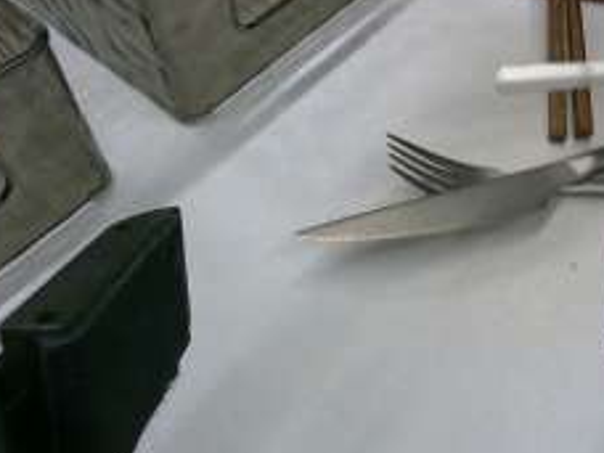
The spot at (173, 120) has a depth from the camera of 26.1 centimetres.
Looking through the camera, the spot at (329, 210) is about 23.5 centimetres away.
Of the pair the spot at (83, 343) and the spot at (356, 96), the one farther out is the spot at (356, 96).
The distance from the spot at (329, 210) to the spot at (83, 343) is 17.1 centimetres.
